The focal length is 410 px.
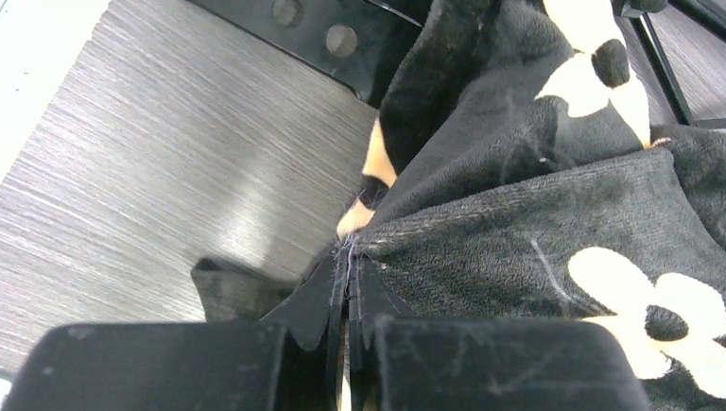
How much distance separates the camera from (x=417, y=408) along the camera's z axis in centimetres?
3.0

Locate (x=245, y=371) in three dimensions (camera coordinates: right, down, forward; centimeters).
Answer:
(-0.9, 1.3, 3.1)

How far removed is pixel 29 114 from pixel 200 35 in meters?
0.137

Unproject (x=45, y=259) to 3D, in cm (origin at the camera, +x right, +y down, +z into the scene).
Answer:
(-24.6, 4.2, 30.6)

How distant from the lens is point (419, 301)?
0.152 metres

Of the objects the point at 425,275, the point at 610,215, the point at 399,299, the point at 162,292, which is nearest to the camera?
the point at 399,299

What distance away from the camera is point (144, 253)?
0.325 m

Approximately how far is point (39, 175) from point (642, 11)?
1.644 ft

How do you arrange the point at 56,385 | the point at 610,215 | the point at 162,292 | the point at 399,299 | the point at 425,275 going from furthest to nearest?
the point at 162,292 > the point at 610,215 > the point at 425,275 > the point at 399,299 > the point at 56,385

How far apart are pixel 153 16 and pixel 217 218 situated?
0.159 m

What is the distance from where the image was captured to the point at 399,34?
32.1 cm

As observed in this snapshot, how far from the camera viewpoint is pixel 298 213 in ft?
1.157

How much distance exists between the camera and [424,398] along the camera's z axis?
3.0 cm

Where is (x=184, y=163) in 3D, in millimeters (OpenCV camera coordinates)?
(-142, -33, 320)

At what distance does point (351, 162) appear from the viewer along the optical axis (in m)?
0.356

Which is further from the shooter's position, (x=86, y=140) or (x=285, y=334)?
(x=86, y=140)

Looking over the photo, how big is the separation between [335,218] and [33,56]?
255 millimetres

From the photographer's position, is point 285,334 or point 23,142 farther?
point 23,142

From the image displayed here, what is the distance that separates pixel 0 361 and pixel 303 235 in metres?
0.260

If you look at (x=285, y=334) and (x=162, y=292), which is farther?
(x=162, y=292)

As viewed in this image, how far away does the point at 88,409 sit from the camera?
0.095 ft

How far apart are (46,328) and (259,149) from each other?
0.223m

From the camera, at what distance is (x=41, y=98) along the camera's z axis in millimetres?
287
